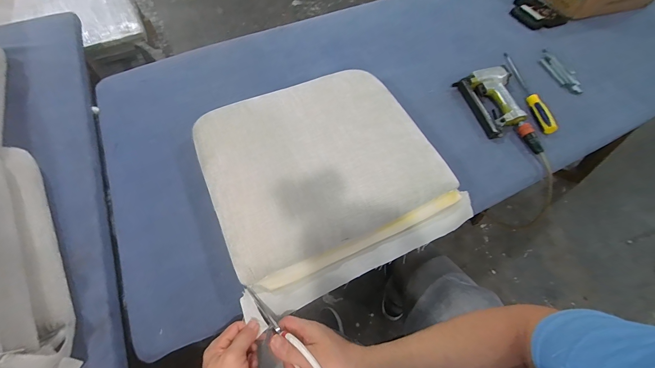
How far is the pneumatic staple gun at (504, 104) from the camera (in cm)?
68.4
